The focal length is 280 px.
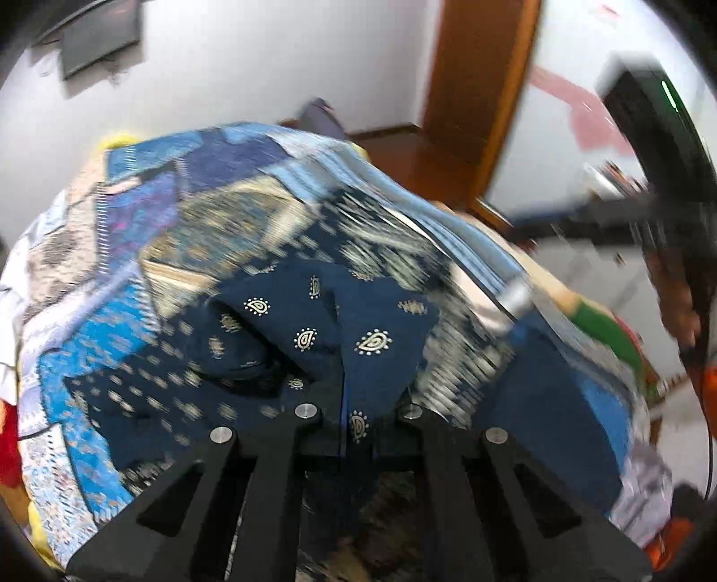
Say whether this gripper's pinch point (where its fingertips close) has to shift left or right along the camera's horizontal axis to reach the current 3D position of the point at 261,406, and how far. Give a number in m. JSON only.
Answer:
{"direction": "left", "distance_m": 0.073}

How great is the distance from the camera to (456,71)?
1.372 metres

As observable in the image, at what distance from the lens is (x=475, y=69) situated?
1.247 metres

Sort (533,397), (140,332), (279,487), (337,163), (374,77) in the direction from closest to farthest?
(279,487)
(533,397)
(140,332)
(337,163)
(374,77)

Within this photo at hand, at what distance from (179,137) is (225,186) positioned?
0.341m

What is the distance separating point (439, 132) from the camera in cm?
179.2

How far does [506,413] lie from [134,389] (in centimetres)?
33.5

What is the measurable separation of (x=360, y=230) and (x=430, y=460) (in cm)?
27.2

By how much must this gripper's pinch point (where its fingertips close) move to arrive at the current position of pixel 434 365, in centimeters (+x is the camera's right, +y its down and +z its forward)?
(6.6, 3.4, 9.8)

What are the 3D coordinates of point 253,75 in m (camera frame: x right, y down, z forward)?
(-0.540, -1.076, 1.011)

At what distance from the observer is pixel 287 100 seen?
4.086ft

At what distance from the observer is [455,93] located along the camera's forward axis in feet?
4.885

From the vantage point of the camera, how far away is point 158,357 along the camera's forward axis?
0.214 metres

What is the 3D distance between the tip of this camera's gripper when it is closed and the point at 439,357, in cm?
12.8

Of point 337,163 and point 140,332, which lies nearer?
point 140,332

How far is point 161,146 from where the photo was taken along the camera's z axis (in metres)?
0.470

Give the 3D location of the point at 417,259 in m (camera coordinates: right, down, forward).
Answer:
(0.061, -0.029, 0.286)

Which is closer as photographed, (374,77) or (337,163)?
(337,163)

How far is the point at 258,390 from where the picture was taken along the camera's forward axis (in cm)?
18.8

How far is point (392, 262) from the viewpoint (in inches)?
11.33

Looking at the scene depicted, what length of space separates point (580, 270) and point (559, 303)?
0.759 meters

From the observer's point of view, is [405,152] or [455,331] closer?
[455,331]

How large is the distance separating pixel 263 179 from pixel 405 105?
192.1 cm

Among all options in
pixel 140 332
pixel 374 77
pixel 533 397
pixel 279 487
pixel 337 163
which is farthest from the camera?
pixel 374 77

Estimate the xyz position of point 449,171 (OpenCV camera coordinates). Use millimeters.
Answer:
(592, -762, 1631)

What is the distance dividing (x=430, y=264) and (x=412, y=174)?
4.744ft

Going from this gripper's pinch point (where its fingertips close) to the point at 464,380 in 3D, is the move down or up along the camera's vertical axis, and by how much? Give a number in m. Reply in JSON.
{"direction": "down", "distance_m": 0.046}
